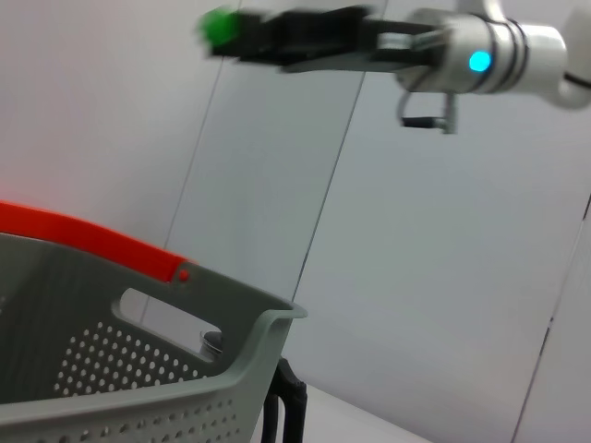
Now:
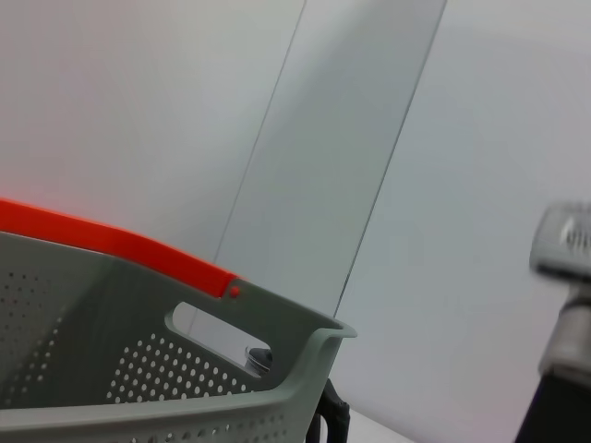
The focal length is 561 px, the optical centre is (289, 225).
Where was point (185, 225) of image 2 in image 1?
[132, 209]
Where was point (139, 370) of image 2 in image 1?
[87, 360]
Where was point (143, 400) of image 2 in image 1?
[92, 390]
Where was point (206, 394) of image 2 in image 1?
[157, 382]
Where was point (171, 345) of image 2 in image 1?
[119, 333]
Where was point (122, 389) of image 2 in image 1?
[70, 380]
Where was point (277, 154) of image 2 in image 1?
[228, 134]
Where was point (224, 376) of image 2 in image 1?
[175, 362]
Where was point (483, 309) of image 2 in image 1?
[438, 284]
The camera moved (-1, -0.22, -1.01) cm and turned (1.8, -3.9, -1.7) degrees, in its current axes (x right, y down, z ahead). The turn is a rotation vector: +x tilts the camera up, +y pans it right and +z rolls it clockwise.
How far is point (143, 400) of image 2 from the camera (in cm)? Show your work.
Match in image 1: (92, 390)
Lens distortion: small
Corrected for the turn = (92, 390) rotated by (-1.8, 3.9, 1.7) degrees = (127, 400)
Shift in x = 127 - 143 = -16 px
Pixels from centre = 127 - 289 = -162 px
Depth = (focal length × move right - pixels from centre × move ahead) / shift = (561 × (-1) - (-162) × (-1.01)) / (-16) = (-561 - 163.62) / (-16) = -724.62 / (-16) = 45.3 cm
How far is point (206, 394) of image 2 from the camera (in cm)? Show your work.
Match in image 1: (157, 382)
Lens distortion: small
Corrected for the turn = (157, 382) rotated by (-1.8, 3.9, 1.7) degrees = (191, 395)
Shift in x = 191 - 206 = -15 px
Pixels from centre = 191 - 289 = -98 px
Depth = (focal length × move right - pixels from centre × move ahead) / shift = (561 × (-1) - (-98) × (-1.01)) / (-15) = (-561 - 98.98) / (-15) = -659.98 / (-15) = 44.0 cm
